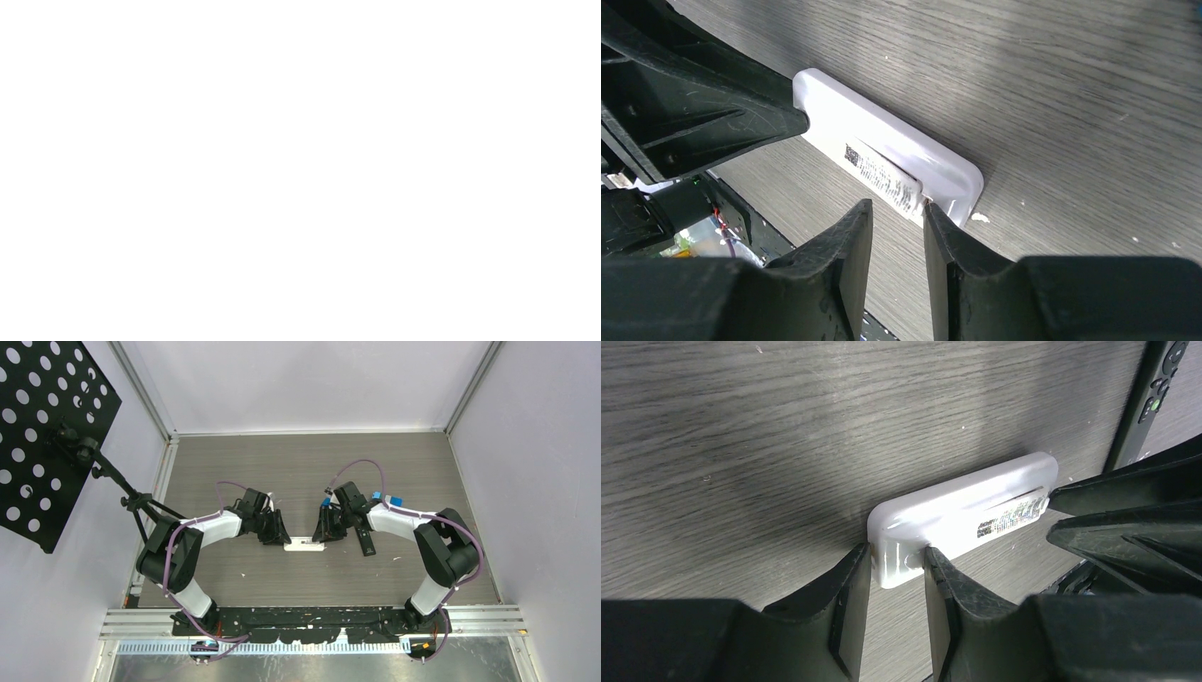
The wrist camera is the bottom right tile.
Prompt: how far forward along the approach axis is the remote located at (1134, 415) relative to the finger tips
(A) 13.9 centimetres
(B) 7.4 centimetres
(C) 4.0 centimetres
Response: (A)

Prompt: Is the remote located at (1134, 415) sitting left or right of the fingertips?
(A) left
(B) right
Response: (B)

